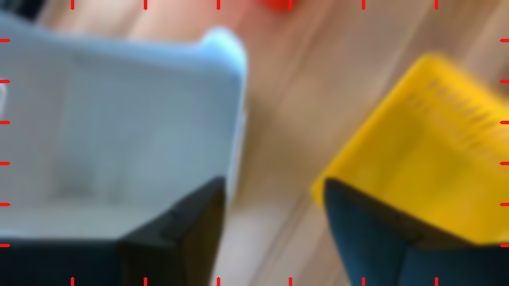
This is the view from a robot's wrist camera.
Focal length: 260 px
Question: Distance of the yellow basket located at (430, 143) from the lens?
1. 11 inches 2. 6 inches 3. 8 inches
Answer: 3.

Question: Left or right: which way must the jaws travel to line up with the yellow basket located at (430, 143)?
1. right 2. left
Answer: 1.

